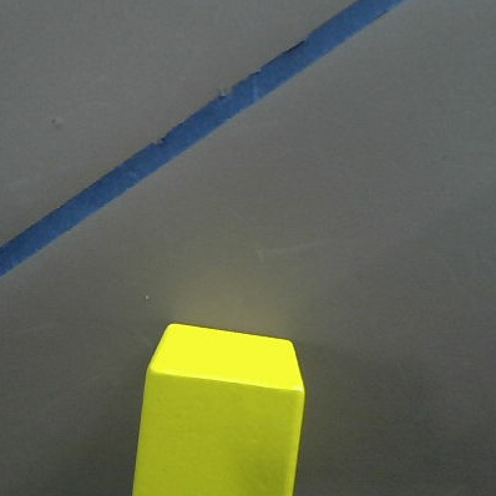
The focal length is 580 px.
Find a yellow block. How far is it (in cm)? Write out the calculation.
Pixel: (223, 406)
Edges: (142, 408), (300, 427)
Size in pixels = √((300 − 142)² + (427 − 408)²) = 159 px
Physical size ≈ 4.9 cm
Depth = focal length × physical size / size in pixels = 580 × 4.9 / 159 = 17.9 cm
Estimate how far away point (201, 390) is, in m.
0.178
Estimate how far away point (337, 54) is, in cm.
21.7
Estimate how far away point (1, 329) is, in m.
0.234
